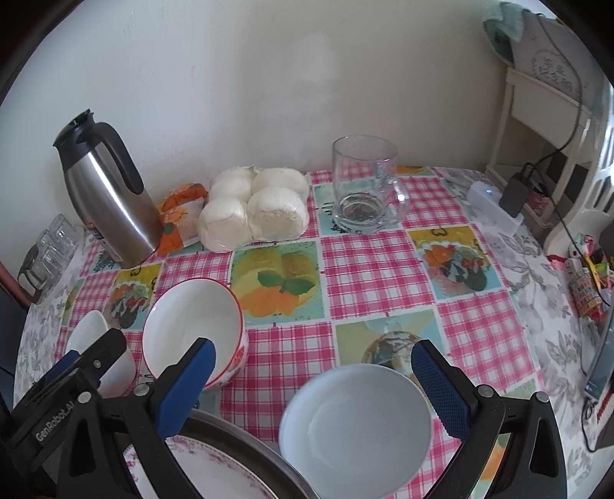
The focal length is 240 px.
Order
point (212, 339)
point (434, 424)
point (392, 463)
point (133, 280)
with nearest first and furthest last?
1. point (392, 463)
2. point (434, 424)
3. point (212, 339)
4. point (133, 280)

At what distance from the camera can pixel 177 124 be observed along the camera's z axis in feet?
1.095

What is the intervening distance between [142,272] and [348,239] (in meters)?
0.333

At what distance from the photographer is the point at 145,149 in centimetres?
35.4

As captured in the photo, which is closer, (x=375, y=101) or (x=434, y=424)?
(x=434, y=424)

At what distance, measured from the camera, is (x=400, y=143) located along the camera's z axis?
16.42 inches

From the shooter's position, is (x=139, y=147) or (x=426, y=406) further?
(x=139, y=147)

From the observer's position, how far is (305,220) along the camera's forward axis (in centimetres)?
29.5

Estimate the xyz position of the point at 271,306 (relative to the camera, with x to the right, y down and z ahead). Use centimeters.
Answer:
(-4.5, 4.1, 26.4)

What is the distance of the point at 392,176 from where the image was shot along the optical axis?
0.252 meters

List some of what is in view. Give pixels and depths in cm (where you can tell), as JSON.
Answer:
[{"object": "glass mug", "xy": [365, 184]}, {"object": "pale blue bowl", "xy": [357, 426], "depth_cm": 16.3}, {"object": "white power strip", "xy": [495, 209], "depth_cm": 30.3}]

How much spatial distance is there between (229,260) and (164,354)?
0.508ft

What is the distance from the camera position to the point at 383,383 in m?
0.164

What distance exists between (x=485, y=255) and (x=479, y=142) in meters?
0.339

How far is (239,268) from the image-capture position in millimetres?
299

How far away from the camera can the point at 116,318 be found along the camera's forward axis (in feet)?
0.883

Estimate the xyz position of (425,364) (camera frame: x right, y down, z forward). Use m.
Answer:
(0.050, 0.041, 0.089)

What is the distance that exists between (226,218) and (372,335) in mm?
215
